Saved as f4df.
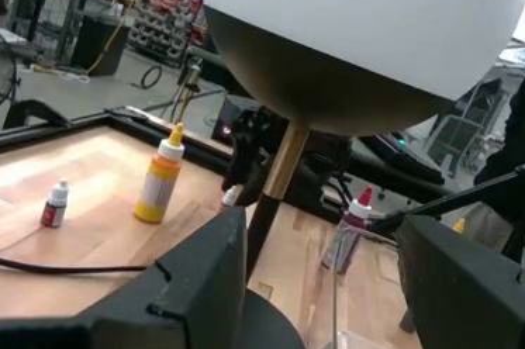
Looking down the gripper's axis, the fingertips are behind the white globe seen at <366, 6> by 16.7 cm.
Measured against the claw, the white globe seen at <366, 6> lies right.
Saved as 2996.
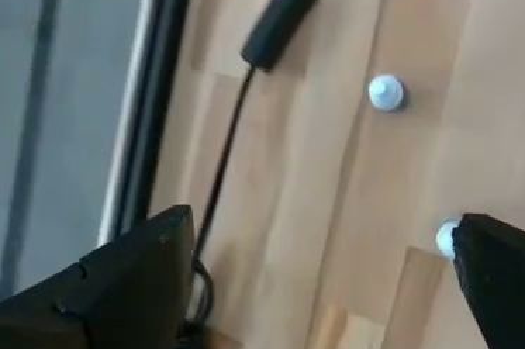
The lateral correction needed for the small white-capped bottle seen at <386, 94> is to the right.
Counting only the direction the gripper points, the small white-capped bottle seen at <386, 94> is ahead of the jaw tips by 14.8 cm.
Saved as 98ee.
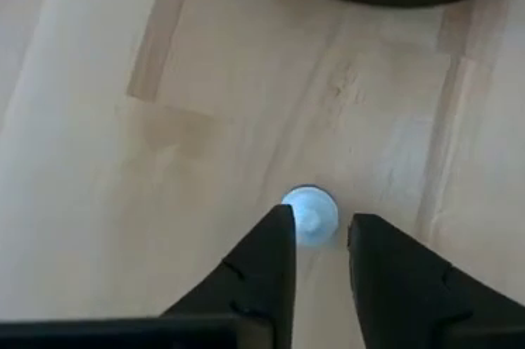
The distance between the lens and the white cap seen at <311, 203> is 16.0 cm.
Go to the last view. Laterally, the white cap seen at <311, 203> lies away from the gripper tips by 0.1 cm left.
